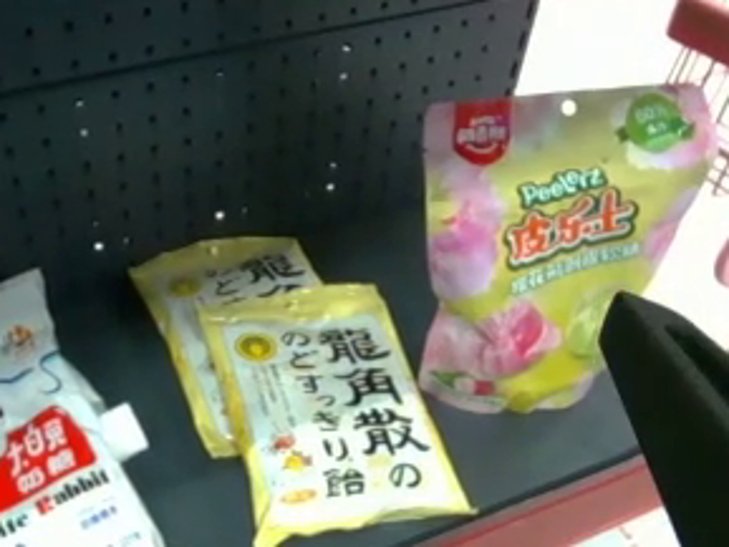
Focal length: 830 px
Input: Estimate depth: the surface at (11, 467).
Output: Roughly 43.6 cm
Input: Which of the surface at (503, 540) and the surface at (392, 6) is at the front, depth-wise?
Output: The surface at (503, 540)
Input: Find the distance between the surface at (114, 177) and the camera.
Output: Roughly 57.3 cm
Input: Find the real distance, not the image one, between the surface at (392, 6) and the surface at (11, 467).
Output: Roughly 40.8 cm
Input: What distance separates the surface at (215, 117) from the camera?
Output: Roughly 59.1 cm
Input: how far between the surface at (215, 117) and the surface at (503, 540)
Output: Roughly 34.4 cm
